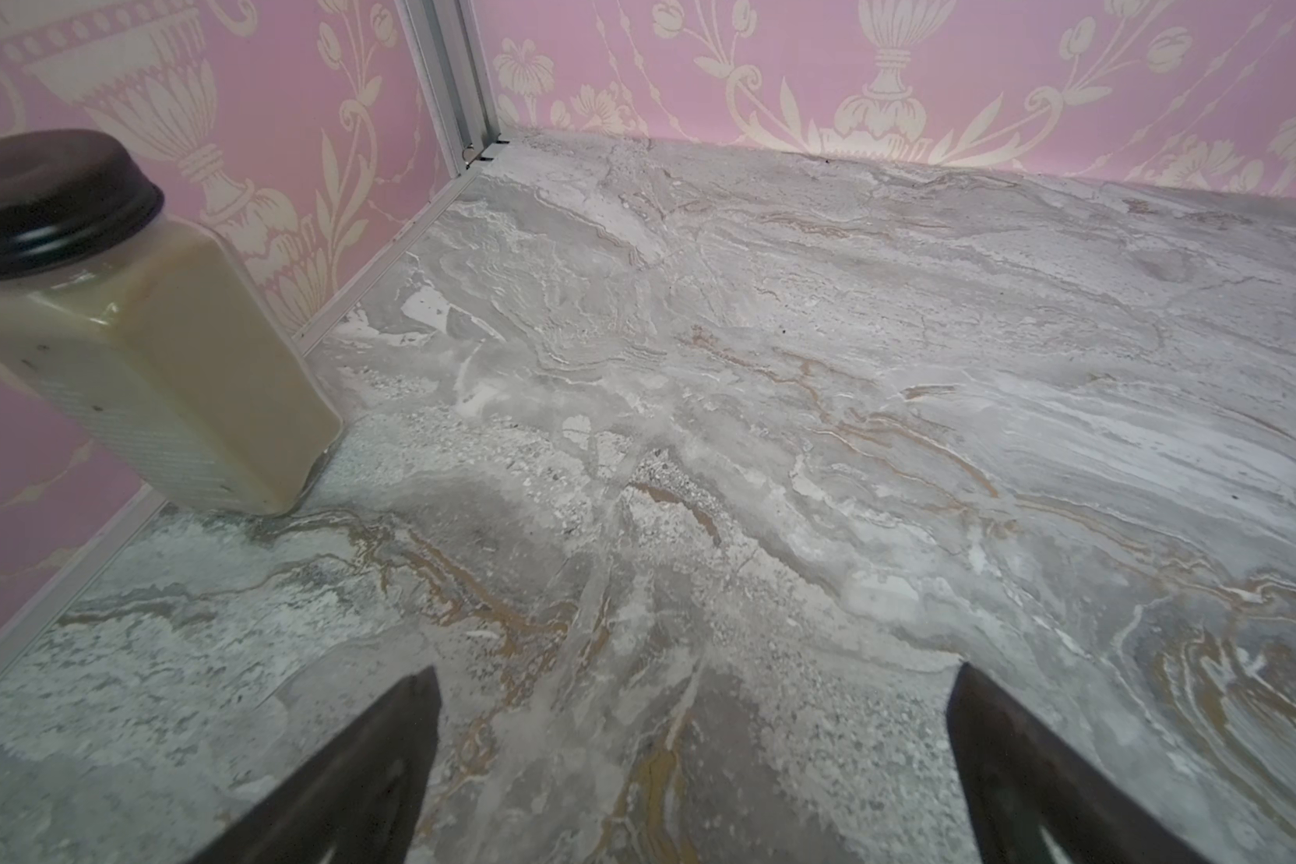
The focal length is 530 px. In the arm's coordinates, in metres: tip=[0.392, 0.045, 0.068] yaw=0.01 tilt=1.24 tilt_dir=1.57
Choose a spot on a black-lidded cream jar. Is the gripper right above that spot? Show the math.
Black-lidded cream jar: pixel (154, 345)
Spot straight below the gripper: (683, 775)
Gap right in the image ≈ -0.136 m
Gap up in the image ≈ 0.075 m
Image right, in the arm's axes = (cos(yaw), sin(yaw)) = (cos(0.01), sin(0.01)) = (1.000, 0.010)
Image up, in the arm's axes = (-sin(yaw), cos(yaw)) = (-0.010, 1.000)
Move = gap right × image right + gap up × image up = -0.136 × (1.000, 0.010) + 0.075 × (-0.010, 1.000) = (-0.137, 0.074) m
Target = tip + move = (0.392, 0.045) + (-0.137, 0.074) = (0.255, 0.119) m
Distance to move = √((-0.137)² + 0.074²) = 0.156 m
Lined up (within 0.02 m)? 0.156 ≥ 0.02, so no
